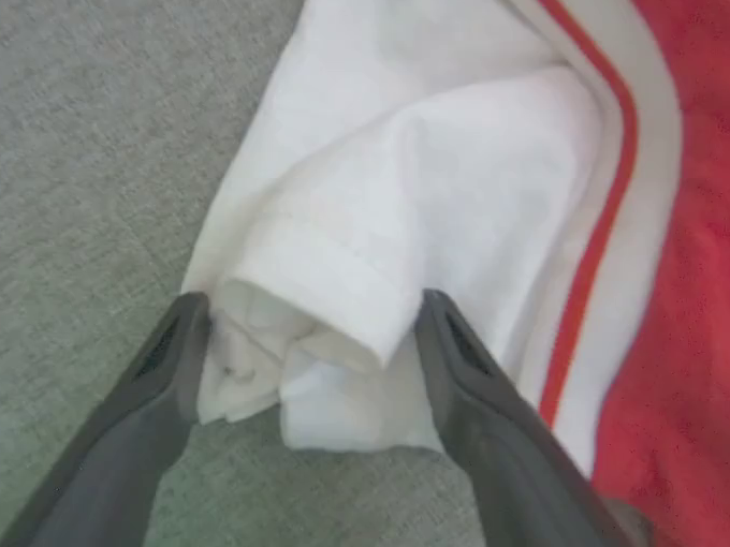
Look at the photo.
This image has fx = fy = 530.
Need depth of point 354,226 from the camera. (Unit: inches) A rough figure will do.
Around 4 in.
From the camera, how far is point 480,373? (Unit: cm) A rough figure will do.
Around 8 cm.
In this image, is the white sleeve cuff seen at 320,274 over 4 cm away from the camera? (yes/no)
Yes.
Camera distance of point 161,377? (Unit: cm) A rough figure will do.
Around 8 cm.
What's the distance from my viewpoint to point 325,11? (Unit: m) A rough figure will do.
Around 0.10 m.
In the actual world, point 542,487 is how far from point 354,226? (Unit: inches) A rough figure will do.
Around 2 in.
